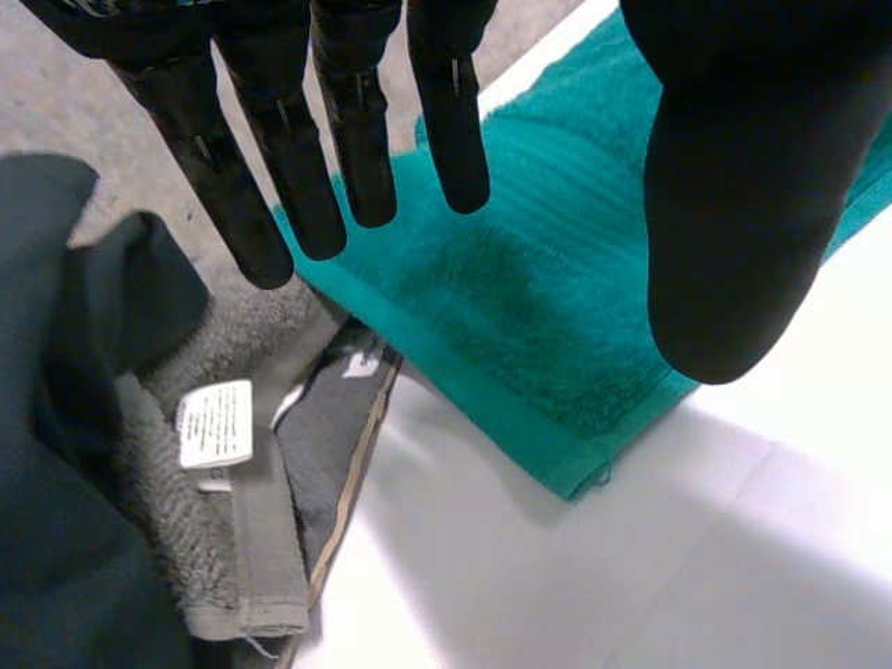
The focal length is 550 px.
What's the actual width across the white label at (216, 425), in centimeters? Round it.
about 3 centimeters

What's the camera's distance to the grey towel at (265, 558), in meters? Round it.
about 0.17 meters

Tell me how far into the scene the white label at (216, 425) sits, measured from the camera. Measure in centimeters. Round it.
about 19 centimeters

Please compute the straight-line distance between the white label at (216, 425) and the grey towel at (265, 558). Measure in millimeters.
about 51 millimeters

